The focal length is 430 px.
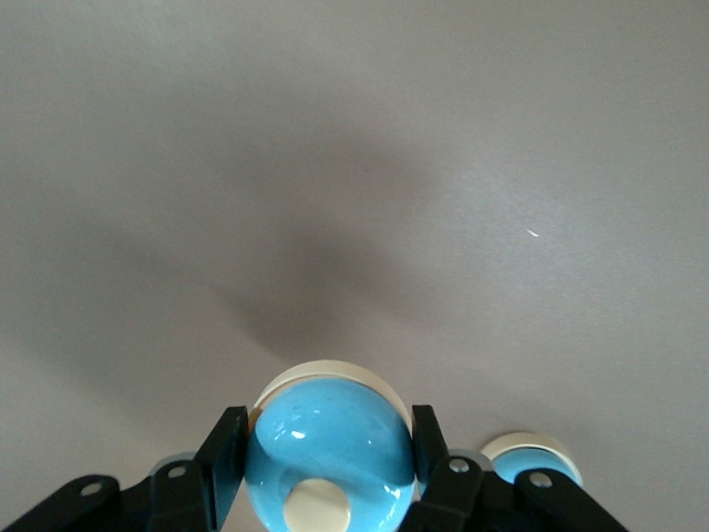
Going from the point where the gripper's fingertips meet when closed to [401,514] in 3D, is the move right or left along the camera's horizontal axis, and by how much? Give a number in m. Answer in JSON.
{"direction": "right", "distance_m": 0.025}

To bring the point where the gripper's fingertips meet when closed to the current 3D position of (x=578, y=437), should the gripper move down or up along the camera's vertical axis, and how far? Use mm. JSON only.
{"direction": "down", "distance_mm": 46}

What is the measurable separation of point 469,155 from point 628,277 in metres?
0.116

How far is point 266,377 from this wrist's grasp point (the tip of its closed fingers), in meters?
0.130

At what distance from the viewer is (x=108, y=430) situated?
30.6 centimetres

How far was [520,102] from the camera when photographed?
236 mm

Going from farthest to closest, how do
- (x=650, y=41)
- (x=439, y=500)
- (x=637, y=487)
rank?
1. (x=637, y=487)
2. (x=650, y=41)
3. (x=439, y=500)

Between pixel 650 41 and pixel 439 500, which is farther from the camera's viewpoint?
pixel 650 41

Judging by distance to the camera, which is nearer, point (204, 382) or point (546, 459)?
point (546, 459)

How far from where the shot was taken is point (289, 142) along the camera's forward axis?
254 millimetres

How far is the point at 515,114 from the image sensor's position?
238 millimetres

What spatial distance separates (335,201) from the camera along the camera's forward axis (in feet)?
0.846

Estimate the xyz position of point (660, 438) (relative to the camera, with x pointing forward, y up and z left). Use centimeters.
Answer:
(26.0, -10.5, -18.6)

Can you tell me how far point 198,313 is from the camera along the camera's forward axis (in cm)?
28.1

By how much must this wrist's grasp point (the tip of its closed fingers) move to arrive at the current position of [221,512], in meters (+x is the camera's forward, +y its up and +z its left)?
(-0.040, -0.012, 0.029)

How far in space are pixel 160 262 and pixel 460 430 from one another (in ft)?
0.729

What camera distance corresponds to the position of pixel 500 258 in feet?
0.829

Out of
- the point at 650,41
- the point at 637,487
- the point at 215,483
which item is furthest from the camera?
the point at 637,487

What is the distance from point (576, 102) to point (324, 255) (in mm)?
166

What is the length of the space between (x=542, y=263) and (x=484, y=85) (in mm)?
106

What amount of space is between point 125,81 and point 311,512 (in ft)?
0.860

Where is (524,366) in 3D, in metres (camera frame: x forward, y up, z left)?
(0.262, -0.060, -0.103)

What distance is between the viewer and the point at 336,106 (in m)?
0.248

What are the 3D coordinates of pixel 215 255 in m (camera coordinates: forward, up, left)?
(0.272, 0.008, 0.090)

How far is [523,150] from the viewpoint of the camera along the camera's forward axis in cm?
24.1

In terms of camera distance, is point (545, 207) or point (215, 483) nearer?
point (215, 483)

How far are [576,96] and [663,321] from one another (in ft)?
0.457
